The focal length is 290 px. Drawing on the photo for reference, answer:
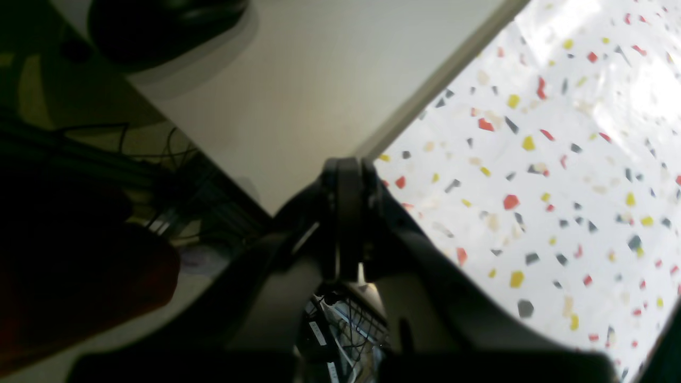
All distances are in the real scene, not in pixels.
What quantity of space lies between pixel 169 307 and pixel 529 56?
3.316 ft

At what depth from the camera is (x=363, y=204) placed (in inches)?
3.76

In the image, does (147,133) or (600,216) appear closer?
(600,216)

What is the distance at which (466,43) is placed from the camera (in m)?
0.239

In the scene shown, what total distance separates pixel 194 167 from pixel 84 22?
0.729 m

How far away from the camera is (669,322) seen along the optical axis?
23.3 cm

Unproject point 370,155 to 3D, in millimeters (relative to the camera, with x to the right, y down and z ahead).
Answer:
(19, -30, 221)

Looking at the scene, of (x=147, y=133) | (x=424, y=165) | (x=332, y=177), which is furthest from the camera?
(x=147, y=133)

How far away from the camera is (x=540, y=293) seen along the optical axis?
0.225 meters

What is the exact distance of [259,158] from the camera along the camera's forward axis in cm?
21.6

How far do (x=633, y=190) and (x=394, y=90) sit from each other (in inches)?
8.60

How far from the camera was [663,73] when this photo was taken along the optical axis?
0.825 feet

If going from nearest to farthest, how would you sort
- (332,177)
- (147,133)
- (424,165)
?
1. (332,177)
2. (424,165)
3. (147,133)

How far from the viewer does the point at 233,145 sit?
0.216 m

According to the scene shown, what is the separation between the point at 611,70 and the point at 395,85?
0.634 ft

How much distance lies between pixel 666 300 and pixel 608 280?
0.057 metres

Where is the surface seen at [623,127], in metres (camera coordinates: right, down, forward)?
(0.237, -0.057, 0.243)

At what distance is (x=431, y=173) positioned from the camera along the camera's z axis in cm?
22.3

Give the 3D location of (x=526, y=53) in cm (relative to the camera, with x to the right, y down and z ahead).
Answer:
(15.0, -11.7, 23.8)

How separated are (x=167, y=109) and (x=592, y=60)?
0.352 metres

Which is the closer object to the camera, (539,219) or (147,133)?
(539,219)

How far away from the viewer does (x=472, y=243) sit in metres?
0.223

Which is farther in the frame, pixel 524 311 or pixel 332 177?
pixel 524 311
